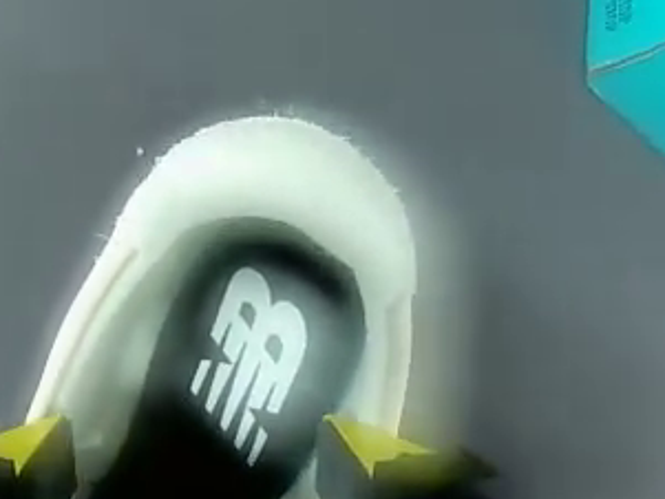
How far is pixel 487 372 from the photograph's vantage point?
0.199 m

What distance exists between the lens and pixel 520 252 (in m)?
0.199

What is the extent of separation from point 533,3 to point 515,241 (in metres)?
0.118

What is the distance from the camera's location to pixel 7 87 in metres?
0.151

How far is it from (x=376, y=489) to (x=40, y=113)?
17.7cm

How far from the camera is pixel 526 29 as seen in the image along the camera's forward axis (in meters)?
0.195

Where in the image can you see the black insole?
[228,380]

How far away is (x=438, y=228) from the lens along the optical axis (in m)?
0.190

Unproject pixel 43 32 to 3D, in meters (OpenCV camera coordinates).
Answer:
(-0.115, -0.094, 0.152)

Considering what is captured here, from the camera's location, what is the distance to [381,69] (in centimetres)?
18.1

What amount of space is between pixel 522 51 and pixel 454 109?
0.053m

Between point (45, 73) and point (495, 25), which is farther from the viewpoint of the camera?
point (495, 25)

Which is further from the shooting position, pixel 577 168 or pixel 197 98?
pixel 577 168

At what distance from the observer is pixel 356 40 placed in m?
0.178

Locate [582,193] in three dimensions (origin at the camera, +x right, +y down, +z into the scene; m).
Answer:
(0.125, -0.026, 0.205)

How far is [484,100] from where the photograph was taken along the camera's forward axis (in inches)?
7.53

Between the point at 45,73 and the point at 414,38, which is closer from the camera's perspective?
the point at 45,73

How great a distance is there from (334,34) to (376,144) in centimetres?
4.8
